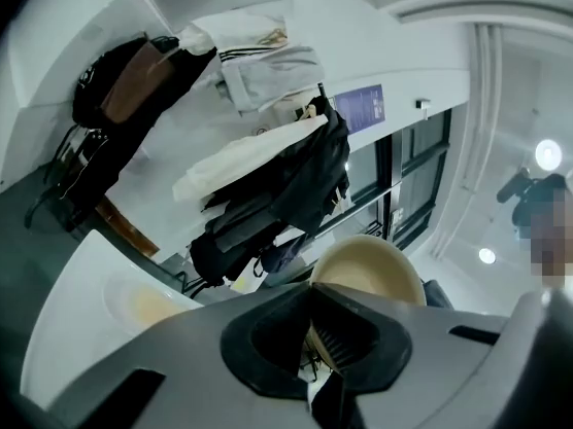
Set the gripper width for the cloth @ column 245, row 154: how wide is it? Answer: 11.0 cm
